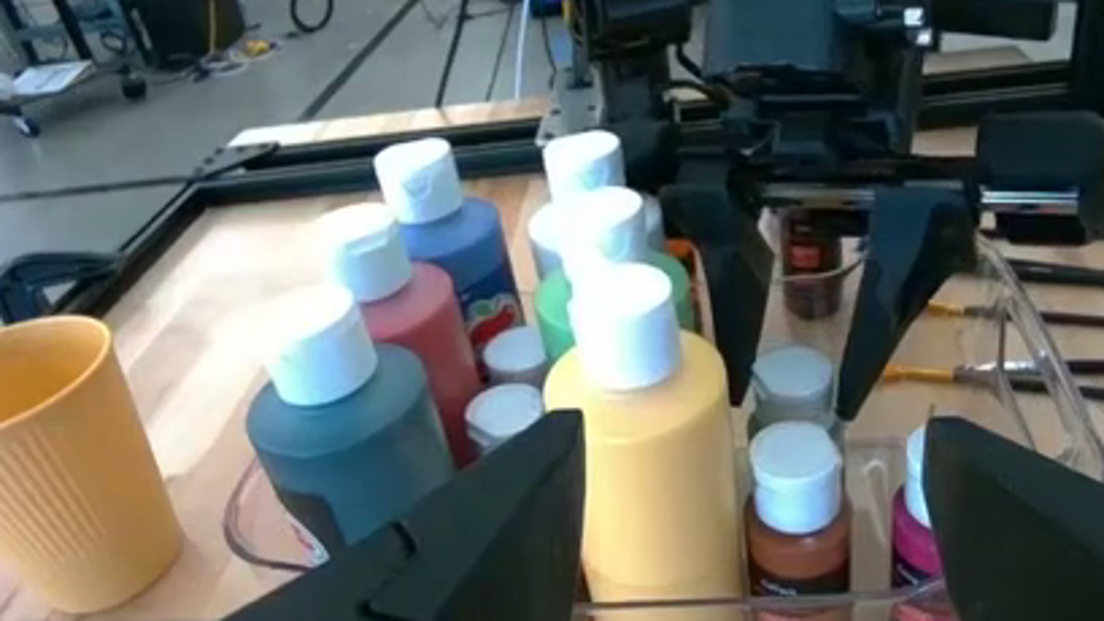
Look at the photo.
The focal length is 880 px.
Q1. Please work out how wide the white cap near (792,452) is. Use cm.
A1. 2.5 cm wide.

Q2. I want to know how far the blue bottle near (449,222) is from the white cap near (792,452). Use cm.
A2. Close to 14.9 cm.

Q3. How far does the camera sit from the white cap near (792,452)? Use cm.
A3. Around 25.7 cm.

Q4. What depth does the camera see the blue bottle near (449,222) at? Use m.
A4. 0.317 m or so.

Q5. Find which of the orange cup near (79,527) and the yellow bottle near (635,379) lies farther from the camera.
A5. The orange cup sits farther back.

